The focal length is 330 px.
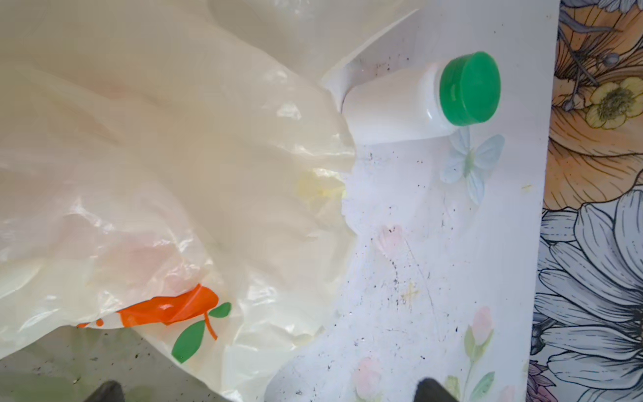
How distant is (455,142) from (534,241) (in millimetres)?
215

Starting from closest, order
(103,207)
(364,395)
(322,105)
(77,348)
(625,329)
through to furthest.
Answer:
(103,207) < (322,105) < (77,348) < (364,395) < (625,329)

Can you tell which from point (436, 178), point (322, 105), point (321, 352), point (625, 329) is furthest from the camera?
point (625, 329)

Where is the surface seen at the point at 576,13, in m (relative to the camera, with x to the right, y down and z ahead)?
(0.355, -0.248, 0.542)

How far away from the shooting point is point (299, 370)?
28.9 centimetres

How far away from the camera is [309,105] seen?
0.158 metres

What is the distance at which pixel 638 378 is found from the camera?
49.7cm

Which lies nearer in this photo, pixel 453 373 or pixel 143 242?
pixel 143 242

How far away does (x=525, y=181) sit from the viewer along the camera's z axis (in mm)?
476

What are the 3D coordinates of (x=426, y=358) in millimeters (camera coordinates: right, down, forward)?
(113, 165, 389)

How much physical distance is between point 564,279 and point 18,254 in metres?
0.658

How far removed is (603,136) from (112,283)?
618 mm

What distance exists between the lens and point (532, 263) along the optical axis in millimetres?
504

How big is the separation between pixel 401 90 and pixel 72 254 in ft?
0.722

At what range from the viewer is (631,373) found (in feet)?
1.646

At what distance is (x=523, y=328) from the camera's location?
50.6 centimetres

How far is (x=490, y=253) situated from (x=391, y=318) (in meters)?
0.170

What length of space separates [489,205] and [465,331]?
14.5 centimetres

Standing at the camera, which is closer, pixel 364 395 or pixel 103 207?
pixel 103 207

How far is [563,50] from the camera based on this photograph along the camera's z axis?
0.556m

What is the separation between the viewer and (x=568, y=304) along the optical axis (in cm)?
55.3

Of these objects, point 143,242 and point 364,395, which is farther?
point 364,395

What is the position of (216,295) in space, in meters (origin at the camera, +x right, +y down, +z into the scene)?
(-0.059, 0.049, 0.174)
